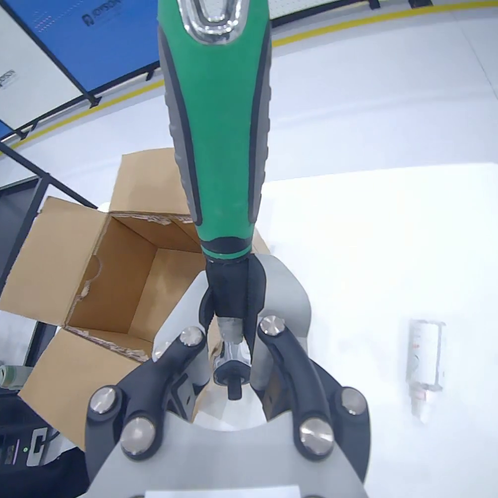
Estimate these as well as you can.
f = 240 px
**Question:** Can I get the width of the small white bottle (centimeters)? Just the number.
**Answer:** 4.9

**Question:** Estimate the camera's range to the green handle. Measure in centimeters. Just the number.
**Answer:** 6.0

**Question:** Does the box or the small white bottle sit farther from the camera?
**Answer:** box

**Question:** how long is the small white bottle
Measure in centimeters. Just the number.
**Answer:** 14.0

